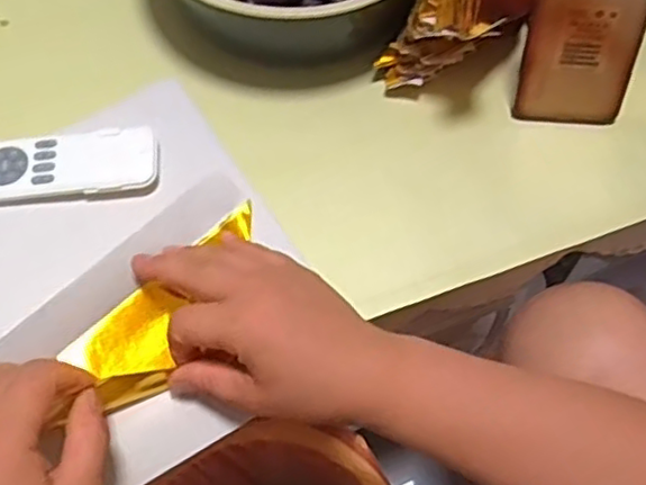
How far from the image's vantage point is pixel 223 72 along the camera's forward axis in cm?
54.1

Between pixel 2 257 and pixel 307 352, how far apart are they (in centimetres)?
21.9

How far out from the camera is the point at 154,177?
1.582ft

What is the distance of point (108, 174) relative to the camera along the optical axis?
484mm

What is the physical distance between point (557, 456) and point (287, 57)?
336mm

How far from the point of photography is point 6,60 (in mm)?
554

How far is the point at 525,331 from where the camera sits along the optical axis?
0.458m

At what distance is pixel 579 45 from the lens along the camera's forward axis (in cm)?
46.7

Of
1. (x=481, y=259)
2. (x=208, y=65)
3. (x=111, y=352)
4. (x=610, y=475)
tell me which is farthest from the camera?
(x=208, y=65)

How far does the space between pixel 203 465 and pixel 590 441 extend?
0.382 m

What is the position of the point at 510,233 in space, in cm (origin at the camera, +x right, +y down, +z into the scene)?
(13.4, -0.7, 50.1)

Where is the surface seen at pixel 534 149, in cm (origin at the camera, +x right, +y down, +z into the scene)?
(15.6, -6.9, 51.5)

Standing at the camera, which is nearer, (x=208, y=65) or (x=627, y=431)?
(x=627, y=431)

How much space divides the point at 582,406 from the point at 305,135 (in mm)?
267

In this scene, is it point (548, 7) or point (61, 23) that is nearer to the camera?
point (548, 7)

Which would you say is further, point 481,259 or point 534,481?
point 481,259

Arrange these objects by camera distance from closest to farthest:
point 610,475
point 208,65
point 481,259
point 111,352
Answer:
point 610,475 < point 111,352 < point 481,259 < point 208,65

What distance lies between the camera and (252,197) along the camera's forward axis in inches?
19.20

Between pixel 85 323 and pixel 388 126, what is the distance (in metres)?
0.239

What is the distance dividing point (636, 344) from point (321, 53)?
11.75 inches

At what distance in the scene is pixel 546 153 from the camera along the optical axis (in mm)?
516

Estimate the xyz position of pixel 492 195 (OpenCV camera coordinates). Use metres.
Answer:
(0.122, -0.034, 0.505)

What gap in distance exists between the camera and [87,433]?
0.373 meters
